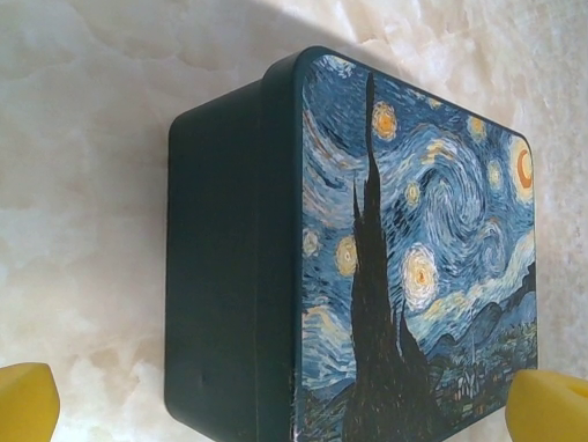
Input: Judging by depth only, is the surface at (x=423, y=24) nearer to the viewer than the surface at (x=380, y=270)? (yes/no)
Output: No
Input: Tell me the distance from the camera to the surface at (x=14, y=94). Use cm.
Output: It's roughly 14.0 centimeters from the lens.
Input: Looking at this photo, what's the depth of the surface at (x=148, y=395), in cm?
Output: Roughly 16.6 centimeters.
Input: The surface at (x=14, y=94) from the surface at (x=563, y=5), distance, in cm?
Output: Estimated: 62.2 centimeters.
